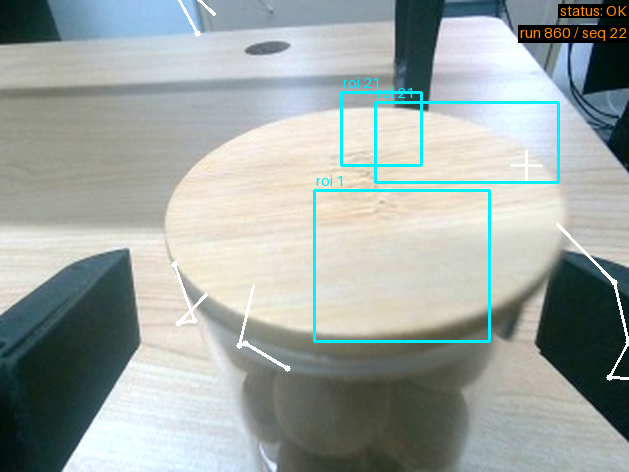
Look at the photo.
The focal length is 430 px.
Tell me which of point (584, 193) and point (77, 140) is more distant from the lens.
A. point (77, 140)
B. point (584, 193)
A
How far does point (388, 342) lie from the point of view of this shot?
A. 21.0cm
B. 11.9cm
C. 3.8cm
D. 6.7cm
D
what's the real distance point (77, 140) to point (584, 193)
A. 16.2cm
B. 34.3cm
B
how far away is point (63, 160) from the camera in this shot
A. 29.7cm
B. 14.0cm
A
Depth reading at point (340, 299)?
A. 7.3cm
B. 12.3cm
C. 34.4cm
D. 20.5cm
A
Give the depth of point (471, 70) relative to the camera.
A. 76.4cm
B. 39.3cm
B
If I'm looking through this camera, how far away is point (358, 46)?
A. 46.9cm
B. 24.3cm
A
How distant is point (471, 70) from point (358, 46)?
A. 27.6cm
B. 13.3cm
B
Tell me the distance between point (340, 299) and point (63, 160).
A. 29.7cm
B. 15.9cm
A
